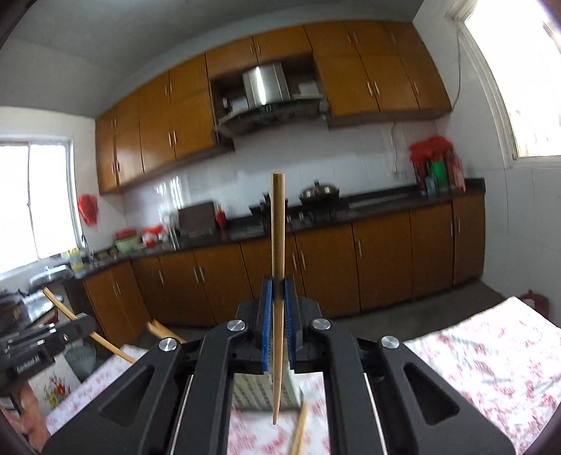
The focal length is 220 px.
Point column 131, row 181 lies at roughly 5.8 ft from the camera.
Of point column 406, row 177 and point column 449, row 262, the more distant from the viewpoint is point column 406, row 177.
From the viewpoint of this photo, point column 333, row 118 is 4.7 ft away.
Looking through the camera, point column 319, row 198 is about 4.9 ft away.
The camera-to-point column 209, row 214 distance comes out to 6.4 ft.
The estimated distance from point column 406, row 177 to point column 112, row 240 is 10.0 ft.
